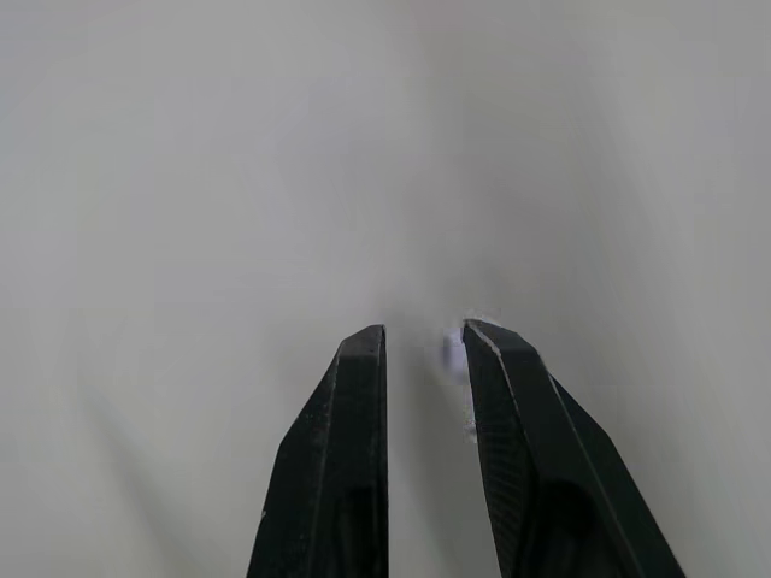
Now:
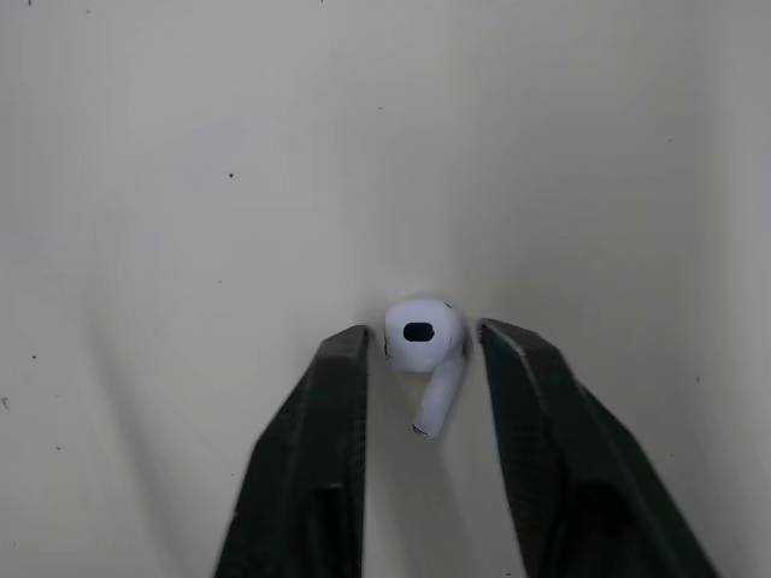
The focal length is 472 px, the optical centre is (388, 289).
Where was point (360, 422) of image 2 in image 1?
on the gripper
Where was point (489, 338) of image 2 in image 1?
on the gripper
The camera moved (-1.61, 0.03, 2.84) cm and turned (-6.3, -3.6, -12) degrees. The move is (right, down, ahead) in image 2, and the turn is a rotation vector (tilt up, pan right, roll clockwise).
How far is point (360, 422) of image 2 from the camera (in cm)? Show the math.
Same point in image 1: it moves with the camera, so can't triangulate
Depth ≈ 7.5 cm
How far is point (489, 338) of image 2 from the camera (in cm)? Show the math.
Same point in image 1: it moves with the camera, so can't triangulate
Depth ≈ 8.8 cm
